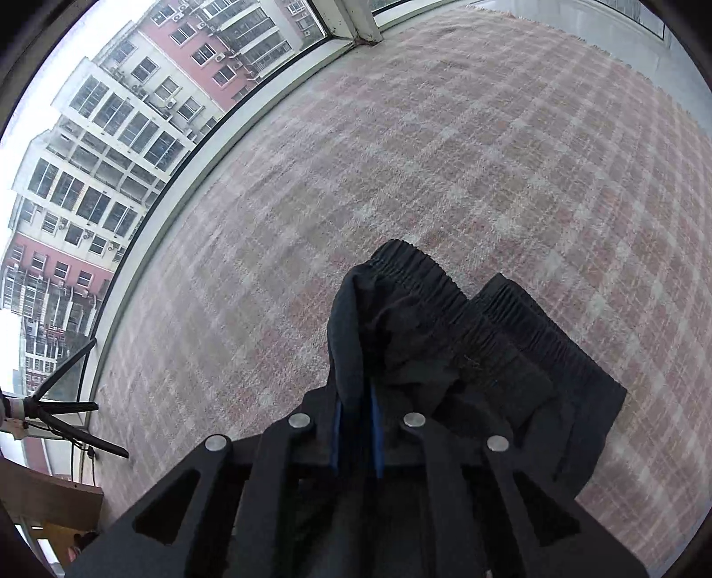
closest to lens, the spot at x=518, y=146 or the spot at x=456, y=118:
the spot at x=518, y=146
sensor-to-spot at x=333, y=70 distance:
270 mm
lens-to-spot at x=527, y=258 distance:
140 mm
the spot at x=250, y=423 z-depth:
174 mm
